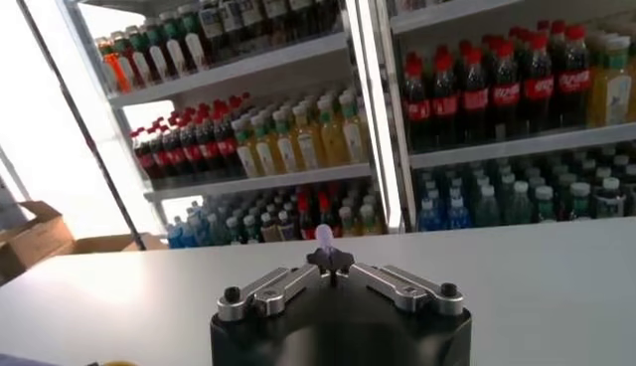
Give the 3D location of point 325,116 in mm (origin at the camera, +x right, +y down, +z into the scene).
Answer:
(11, -203, 958)

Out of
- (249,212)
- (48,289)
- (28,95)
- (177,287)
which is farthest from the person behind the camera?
(28,95)

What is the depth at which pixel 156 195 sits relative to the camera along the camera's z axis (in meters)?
1.229

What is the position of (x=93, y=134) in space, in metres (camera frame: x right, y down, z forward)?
(-1.452, -0.332, 2.085)

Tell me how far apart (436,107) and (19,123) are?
8.898 ft

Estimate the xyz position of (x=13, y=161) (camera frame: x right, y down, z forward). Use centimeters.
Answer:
(-223.2, -18.3, 237.0)

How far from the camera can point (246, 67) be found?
3.075 feet

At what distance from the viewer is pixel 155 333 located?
1.265 ft

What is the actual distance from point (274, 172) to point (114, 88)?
0.665 metres

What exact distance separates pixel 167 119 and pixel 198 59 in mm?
366

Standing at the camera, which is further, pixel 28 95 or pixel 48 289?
pixel 28 95

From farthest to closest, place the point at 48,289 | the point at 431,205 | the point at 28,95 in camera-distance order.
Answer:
the point at 28,95
the point at 431,205
the point at 48,289

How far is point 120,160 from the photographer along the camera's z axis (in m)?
2.110

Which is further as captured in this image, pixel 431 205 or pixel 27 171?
pixel 27 171

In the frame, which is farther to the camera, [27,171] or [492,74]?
[27,171]

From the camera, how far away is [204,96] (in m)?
1.383

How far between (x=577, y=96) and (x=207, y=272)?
884mm

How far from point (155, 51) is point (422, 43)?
0.862m

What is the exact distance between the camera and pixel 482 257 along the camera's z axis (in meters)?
0.366

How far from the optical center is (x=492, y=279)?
33.3cm

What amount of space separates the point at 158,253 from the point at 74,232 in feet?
8.326

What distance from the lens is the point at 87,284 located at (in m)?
0.536

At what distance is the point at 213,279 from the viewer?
0.458 meters
